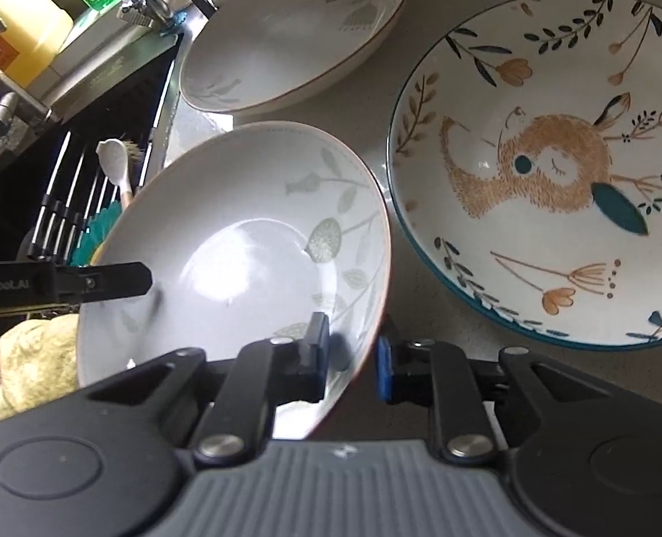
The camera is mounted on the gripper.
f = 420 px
(1) For this image, determine the depth of the surface at (x=180, y=110). (Unit: cm) A rough figure will do. Leave out the unit.
Solution: 34
(2) What is the depth value of the surface at (x=270, y=317) in cm? A rough figure will do. Leave out the unit.
Solution: 18
(3) Is the surface at (x=23, y=399) or is the surface at (x=297, y=367) the farther one from the camera?
Solution: surface at (x=23, y=399)
(4) Camera distance of the surface at (x=638, y=421) in cm? A rough figure will do. Leave out the unit.
Solution: 5
